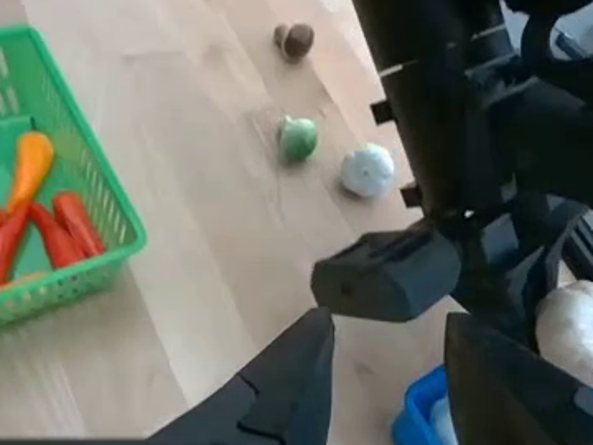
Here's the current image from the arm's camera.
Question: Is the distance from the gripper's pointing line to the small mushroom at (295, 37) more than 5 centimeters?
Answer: Yes

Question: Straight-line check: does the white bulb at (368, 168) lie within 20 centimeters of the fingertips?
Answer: No

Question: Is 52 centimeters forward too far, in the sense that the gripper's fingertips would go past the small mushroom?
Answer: Yes

